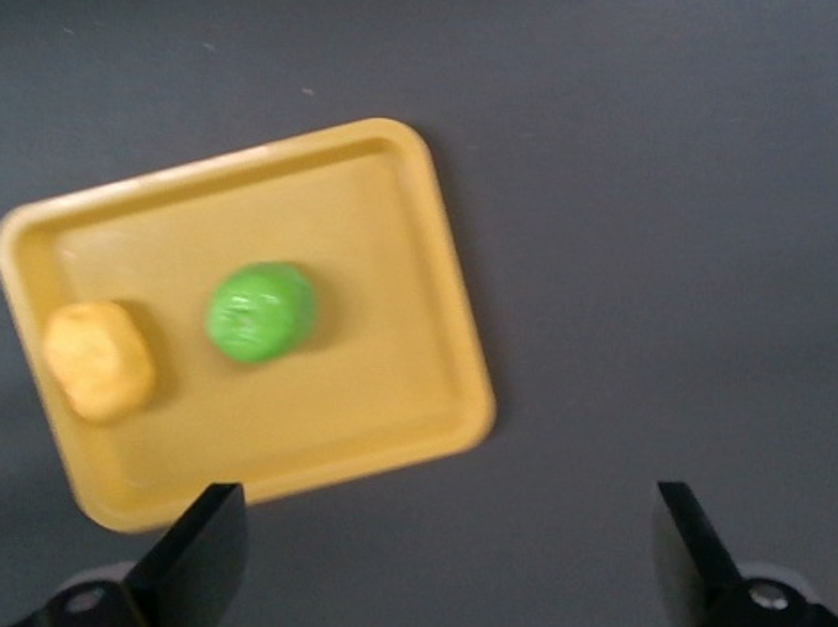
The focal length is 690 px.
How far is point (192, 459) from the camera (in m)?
0.565
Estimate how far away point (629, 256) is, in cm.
56.1
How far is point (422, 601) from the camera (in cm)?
59.1
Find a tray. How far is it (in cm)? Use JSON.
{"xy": [383, 390], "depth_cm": 56.5}
